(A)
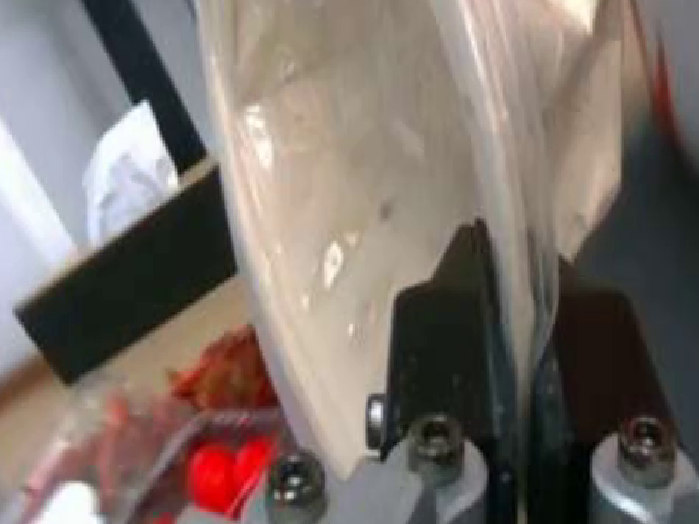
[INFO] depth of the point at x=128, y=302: 726 millimeters
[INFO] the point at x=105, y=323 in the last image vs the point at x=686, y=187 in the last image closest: The point at x=686, y=187 in the last image
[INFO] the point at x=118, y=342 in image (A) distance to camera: 738 millimeters
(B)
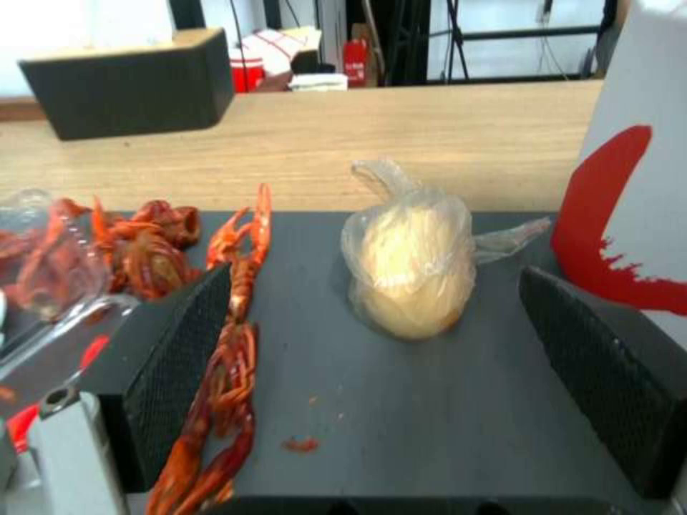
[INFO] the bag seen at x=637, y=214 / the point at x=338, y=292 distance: 190 millimeters
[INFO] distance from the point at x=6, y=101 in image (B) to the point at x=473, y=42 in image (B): 2470 millimeters
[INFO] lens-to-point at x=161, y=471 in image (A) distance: 423 millimeters
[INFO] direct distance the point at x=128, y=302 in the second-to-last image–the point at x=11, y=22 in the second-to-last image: 313 millimeters
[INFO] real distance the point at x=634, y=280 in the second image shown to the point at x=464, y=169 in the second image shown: 236 millimeters
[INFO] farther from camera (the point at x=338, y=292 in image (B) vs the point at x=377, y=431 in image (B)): The point at x=338, y=292 in image (B)
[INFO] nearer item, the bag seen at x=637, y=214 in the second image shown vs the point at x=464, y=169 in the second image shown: The bag seen at x=637, y=214 in the second image shown
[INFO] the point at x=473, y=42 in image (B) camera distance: 2360 millimeters
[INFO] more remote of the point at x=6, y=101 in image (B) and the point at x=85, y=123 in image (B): The point at x=6, y=101 in image (B)
